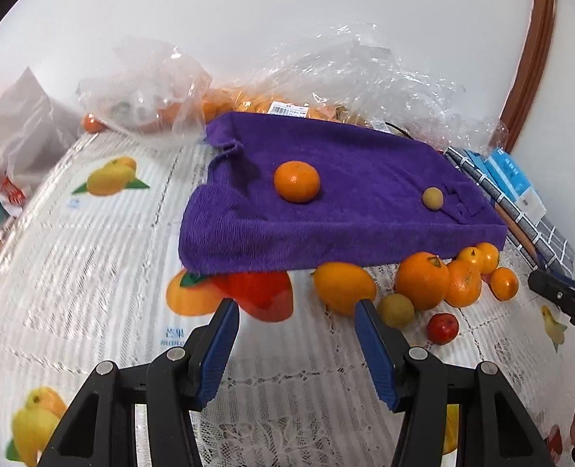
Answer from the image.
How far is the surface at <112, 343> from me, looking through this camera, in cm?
About 11.4 cm
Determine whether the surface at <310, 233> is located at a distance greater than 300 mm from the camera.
No
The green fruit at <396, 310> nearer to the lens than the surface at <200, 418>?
No
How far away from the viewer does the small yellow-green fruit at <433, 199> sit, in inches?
About 10.3 in
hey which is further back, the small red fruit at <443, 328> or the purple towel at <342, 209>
The purple towel
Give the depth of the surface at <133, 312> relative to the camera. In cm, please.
About 13.2 cm
